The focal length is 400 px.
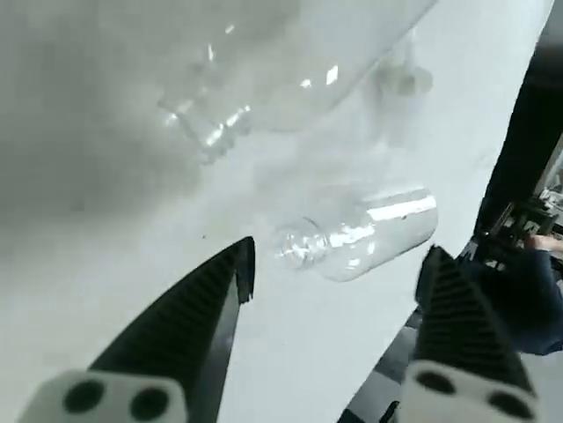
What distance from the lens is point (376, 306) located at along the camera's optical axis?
362 mm

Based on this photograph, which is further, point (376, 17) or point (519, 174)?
point (519, 174)

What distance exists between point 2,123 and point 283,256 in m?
0.135

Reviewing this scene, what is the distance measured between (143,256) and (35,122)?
0.054m

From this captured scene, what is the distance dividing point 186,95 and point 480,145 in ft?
1.192

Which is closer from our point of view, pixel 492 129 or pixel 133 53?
pixel 133 53

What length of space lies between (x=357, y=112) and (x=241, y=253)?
105mm

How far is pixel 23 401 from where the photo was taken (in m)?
0.120

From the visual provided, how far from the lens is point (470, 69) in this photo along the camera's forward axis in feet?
0.950

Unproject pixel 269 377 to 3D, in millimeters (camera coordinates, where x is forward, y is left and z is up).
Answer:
(246, 13, -103)

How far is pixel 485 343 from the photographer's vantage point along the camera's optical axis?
89 millimetres

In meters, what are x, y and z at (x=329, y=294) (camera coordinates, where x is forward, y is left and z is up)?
(0.264, -0.026, -0.055)

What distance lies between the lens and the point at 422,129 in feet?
0.886

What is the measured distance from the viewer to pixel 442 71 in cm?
25.4

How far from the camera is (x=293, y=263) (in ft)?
0.689

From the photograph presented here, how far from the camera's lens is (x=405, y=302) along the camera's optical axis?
1.454ft

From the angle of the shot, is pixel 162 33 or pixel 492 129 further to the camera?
pixel 492 129
